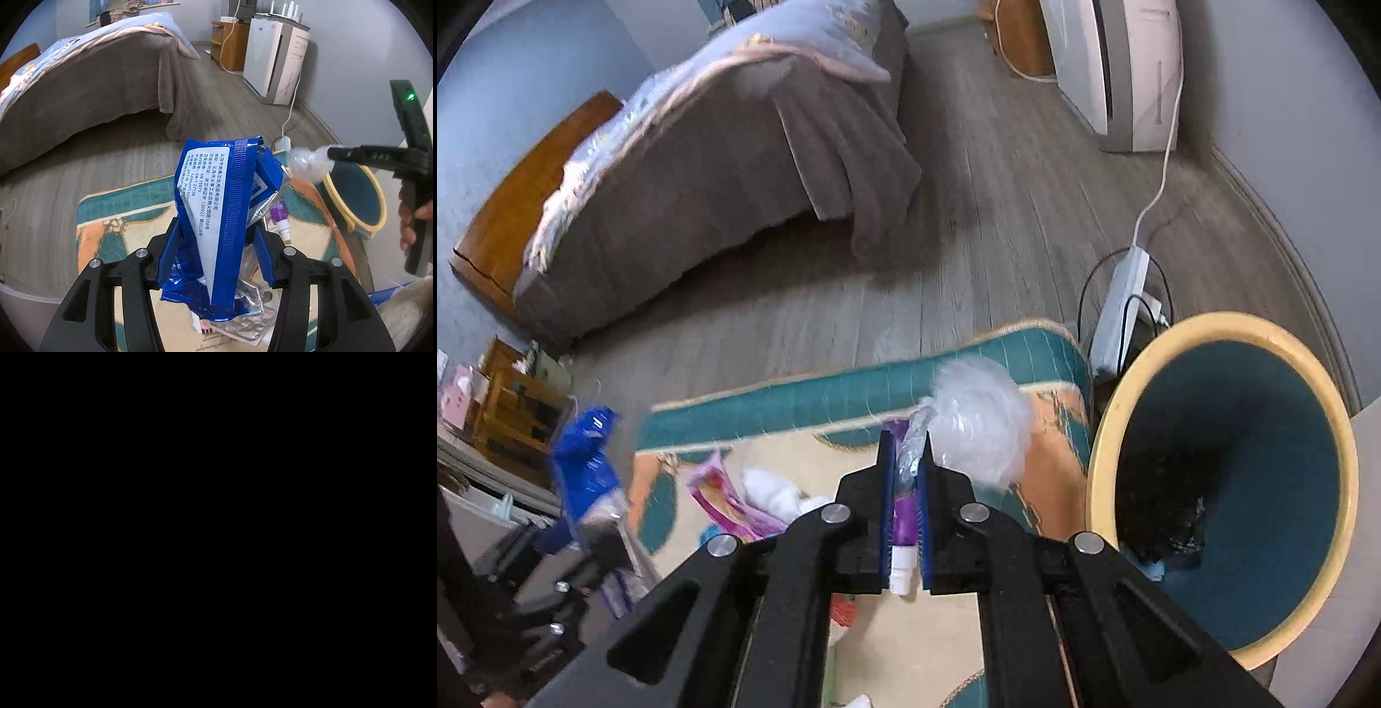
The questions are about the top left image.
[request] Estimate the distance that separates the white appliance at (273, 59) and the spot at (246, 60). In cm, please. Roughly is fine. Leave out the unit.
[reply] 37
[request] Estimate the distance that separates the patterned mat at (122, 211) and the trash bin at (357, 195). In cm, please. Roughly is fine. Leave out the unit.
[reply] 65
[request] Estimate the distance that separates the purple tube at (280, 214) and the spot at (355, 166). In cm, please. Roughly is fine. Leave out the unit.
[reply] 35
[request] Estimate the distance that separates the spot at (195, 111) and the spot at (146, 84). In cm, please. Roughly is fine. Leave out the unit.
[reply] 38
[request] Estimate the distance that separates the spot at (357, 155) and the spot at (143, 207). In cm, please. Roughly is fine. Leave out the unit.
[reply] 33
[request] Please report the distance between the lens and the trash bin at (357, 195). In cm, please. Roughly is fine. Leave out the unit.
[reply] 40
